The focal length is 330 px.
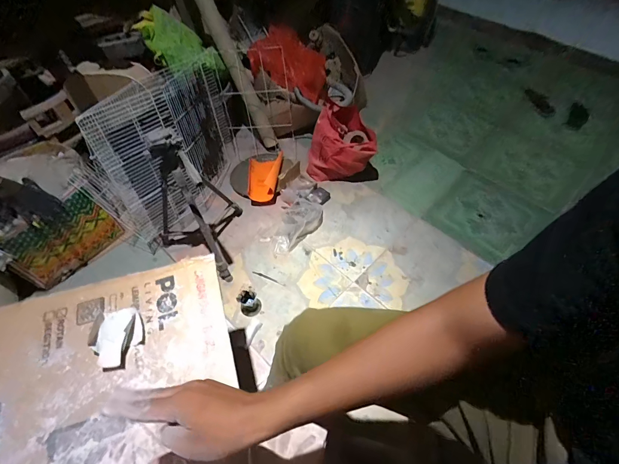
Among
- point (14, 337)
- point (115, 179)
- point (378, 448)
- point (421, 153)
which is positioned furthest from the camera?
point (421, 153)

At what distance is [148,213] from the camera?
118.2 centimetres

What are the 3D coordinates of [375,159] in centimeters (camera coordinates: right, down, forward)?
(29.5, -32.5, 149.7)

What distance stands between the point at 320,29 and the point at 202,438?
184.2cm

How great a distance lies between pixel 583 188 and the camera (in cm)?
137.6

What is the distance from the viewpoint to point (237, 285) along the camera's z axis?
3.886ft

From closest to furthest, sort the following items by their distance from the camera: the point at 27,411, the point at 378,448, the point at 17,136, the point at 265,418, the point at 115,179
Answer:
the point at 265,418
the point at 27,411
the point at 378,448
the point at 115,179
the point at 17,136

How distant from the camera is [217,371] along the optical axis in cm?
61.4

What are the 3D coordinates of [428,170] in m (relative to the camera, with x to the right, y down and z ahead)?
(0.562, -0.292, 1.577)

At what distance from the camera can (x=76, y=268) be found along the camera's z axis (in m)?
1.212

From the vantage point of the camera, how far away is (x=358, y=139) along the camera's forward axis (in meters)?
1.314

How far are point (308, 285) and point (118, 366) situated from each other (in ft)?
2.227

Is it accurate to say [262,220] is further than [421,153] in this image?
No

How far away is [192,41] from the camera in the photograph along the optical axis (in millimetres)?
1384

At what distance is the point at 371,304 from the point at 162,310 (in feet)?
2.280

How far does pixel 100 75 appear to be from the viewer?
1.095m

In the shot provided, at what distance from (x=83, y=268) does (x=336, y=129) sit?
42.75 inches

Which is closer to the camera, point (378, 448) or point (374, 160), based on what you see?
point (378, 448)

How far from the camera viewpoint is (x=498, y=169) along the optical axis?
55.39 inches

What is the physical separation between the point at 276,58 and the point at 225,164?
0.507m

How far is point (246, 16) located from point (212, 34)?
1.422 feet

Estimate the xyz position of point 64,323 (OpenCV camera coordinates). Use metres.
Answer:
(-0.487, 0.183, 0.666)
